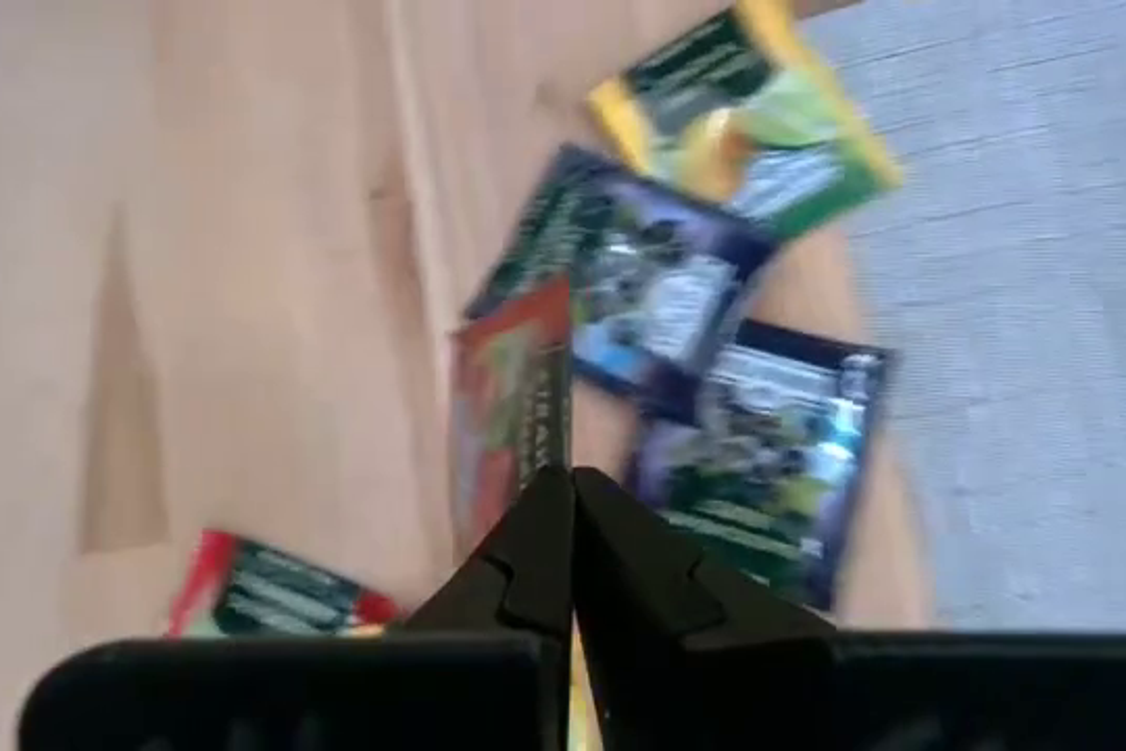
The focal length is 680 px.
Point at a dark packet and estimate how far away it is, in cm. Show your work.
Pixel: (749, 455)
Edge pixels: (640, 427), (859, 481)
Size in pixels = sqrt((859 - 640)^2 + (481 - 427)^2) = 226 px
True size ≈ 6.3 cm
Depth = focal length * true size / size in pixels = 680 * 6.3 / 226 = 19.0 cm
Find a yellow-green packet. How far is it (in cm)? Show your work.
Pixel: (732, 122)
Edge pixels: (669, 182), (836, 80)
Size in pixels = sqrt((836 - 669)^2 + (182 - 80)^2) = 196 px
True size ≈ 6.2 cm
Depth = focal length * true size / size in pixels = 680 * 6.2 / 196 = 21.5 cm
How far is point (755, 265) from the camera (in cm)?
20.3
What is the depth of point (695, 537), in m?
0.194
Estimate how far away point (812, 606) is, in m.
0.188
